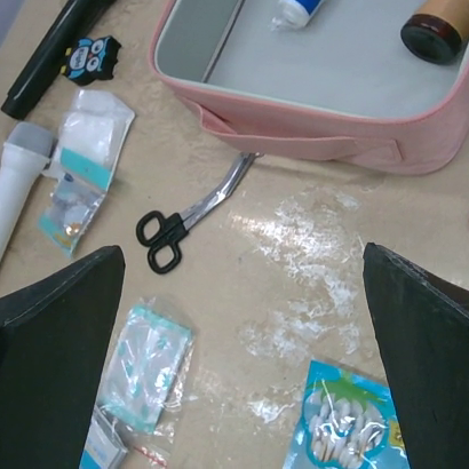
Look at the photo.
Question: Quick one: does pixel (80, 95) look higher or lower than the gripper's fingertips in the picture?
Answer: higher

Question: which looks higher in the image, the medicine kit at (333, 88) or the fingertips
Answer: the medicine kit at (333, 88)

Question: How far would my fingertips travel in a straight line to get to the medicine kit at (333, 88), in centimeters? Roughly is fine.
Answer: 27 cm

